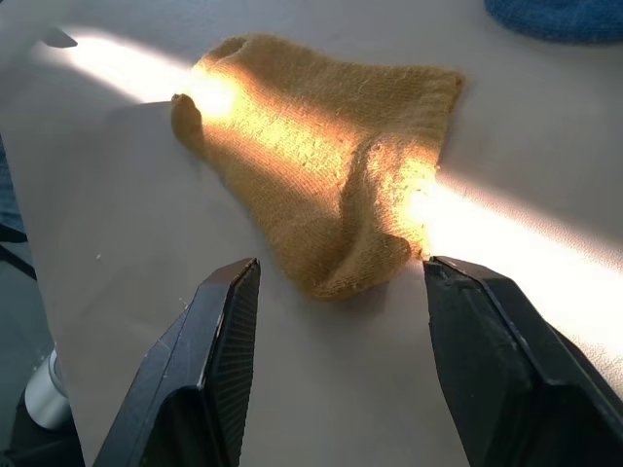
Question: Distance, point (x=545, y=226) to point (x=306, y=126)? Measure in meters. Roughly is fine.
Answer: Approximately 0.10 m

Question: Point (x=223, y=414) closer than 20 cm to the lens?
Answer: Yes

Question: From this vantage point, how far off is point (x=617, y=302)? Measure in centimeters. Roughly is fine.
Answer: Approximately 11 cm

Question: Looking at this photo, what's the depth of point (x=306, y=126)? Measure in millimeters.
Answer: Approximately 164 mm

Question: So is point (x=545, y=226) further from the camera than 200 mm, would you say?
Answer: No

